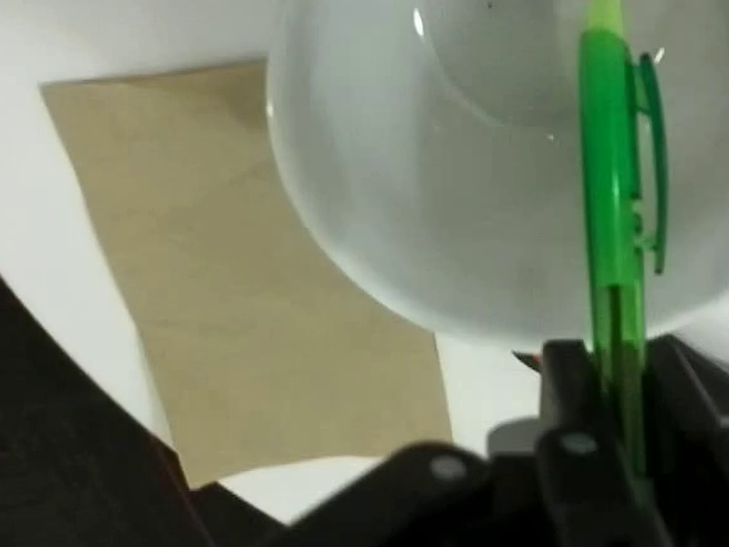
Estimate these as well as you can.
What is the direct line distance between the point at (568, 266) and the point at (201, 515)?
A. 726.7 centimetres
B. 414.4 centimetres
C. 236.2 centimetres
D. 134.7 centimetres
D

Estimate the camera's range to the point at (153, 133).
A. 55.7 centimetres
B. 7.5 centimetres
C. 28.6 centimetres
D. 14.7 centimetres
C

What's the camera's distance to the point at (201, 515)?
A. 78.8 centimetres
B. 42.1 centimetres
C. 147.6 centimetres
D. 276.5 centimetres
C

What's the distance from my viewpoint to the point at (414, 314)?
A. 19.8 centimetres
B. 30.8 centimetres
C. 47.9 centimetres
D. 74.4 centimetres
A

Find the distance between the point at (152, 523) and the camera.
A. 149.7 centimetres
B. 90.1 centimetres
A

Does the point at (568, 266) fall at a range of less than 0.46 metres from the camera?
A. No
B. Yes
B

